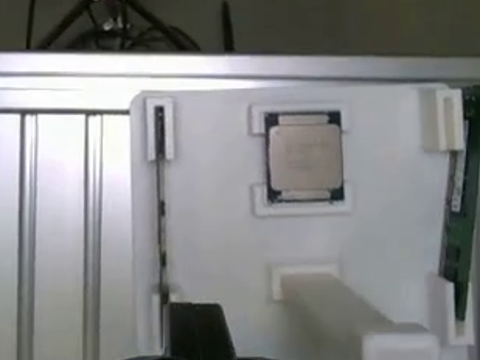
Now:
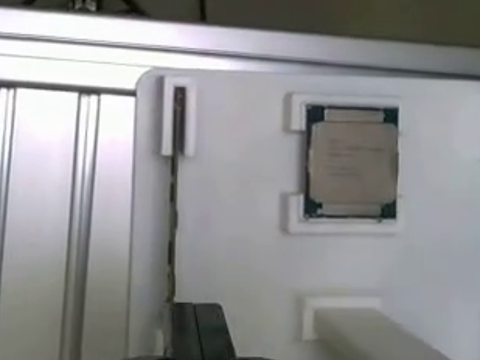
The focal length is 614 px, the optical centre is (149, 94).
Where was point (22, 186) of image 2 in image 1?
[47, 192]
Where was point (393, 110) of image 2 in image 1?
[336, 113]
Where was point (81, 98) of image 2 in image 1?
[88, 118]
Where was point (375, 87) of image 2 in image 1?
[320, 95]
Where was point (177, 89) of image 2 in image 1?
[157, 108]
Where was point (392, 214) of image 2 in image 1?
[340, 197]
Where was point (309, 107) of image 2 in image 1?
[267, 115]
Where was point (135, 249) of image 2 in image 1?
[136, 234]
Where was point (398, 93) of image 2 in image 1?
[340, 99]
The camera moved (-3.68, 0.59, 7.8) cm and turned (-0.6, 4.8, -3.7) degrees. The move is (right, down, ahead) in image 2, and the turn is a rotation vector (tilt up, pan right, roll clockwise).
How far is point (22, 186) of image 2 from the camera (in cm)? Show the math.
In image 1: (47, 192)
Lens distortion: small
Without the rotation = (47, 192) rotated by (0.6, -4.8, 3.7) degrees = (-13, 179)
Disparity in x = -13 - 22 = -35 px
Pixels from centre = -13 - 149 = -162 px
Depth = (focal length · move right - pixels from centre · move ahead) / disparity = (614 · (-3.68) - (-162) · 7.8) / (-35) = (-2259.52 - (-1263.6)) / (-35) = -995.92 / (-35) = 28.5 cm
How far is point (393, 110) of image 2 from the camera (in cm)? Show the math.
In image 1: (336, 113)
Lens distortion: small
Without the rotation = (336, 113) rotated by (0.6, -4.8, 3.7) degrees = (280, 116)
Disparity in x = 280 - 393 = -113 px
Pixels from centre = 280 - 149 = 131 px
Depth = (focal length · move right - pixels from centre · move ahead) / disparity = (614 · (-3.68) - 131 · 7.8) / (-113) = (-2259.52 - 1021.8) / (-113) = -3281.32 / (-113) = 29.0 cm
